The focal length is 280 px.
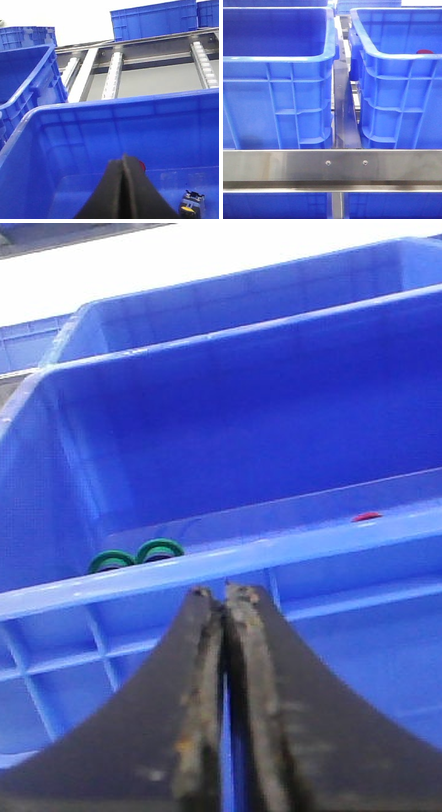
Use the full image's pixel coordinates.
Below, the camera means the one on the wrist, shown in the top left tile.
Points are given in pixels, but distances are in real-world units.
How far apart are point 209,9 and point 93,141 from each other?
52.86 inches

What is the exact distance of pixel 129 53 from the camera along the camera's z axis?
1.074 metres

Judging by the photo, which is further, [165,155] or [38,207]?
[165,155]

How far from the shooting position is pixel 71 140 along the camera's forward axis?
1.642 feet

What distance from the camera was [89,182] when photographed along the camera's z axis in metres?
0.526

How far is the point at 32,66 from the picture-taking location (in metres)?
0.790

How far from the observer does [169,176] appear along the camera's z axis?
0.501m

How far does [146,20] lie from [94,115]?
1.015 metres

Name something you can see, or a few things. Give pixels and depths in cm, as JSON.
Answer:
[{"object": "yellow button", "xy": [187, 208], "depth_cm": 40.5}]

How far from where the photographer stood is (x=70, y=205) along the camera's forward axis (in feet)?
1.618

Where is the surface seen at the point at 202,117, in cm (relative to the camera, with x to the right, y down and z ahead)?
(14.9, 1.3, 44.4)

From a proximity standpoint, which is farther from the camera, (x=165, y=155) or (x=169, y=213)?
(x=165, y=155)

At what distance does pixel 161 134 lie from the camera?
471 mm

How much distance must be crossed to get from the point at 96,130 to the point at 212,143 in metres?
0.197

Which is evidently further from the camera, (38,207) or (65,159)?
(65,159)

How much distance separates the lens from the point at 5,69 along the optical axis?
80.4 cm

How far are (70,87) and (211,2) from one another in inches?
41.26

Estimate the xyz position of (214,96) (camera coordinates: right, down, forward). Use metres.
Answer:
(0.160, -0.019, 0.422)
